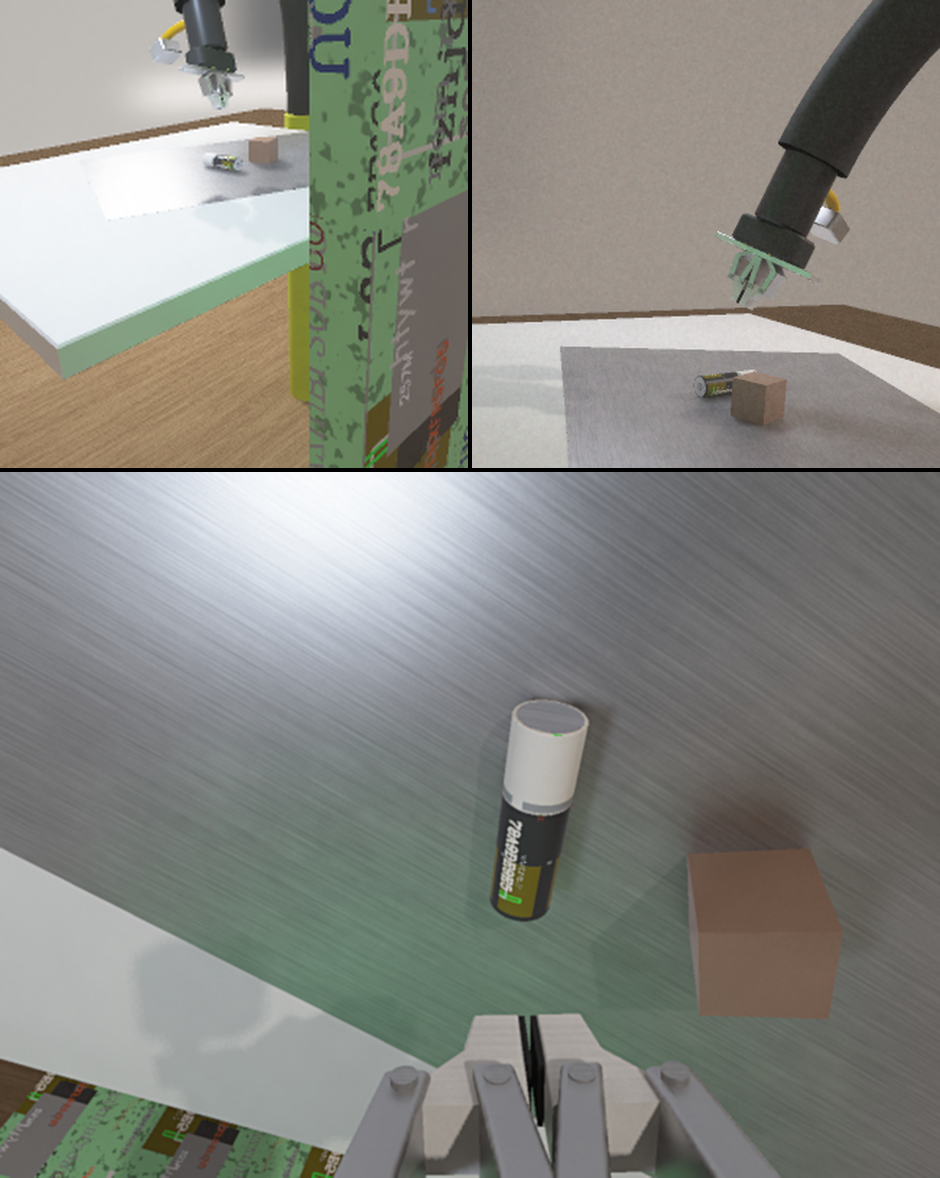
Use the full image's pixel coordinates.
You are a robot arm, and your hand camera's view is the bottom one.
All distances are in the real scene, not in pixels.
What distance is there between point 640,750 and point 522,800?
1.52 inches

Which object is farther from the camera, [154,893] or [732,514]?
[154,893]

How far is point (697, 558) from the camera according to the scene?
14.7cm

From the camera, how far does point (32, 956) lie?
31.5 cm

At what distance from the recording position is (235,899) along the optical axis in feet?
0.837

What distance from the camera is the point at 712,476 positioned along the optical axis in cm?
13.7

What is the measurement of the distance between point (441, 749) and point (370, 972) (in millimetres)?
120

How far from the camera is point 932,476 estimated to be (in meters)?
0.129

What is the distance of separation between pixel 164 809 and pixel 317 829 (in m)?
0.062

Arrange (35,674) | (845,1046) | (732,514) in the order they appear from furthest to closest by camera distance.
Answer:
(845,1046) → (35,674) → (732,514)

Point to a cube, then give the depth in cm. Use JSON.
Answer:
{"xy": [761, 933], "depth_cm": 16.5}

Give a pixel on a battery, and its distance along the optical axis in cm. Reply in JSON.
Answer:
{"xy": [536, 805], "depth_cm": 17.3}

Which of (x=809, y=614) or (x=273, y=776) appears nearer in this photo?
(x=809, y=614)

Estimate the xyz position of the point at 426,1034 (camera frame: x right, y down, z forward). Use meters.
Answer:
(-0.021, 0.098, 0.285)

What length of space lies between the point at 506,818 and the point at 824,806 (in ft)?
0.305

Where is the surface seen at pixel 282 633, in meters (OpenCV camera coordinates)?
(-0.056, -0.057, 0.180)

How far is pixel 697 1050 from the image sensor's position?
25.3cm

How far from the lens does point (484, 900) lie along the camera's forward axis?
22.7cm

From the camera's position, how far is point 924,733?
0.526 ft
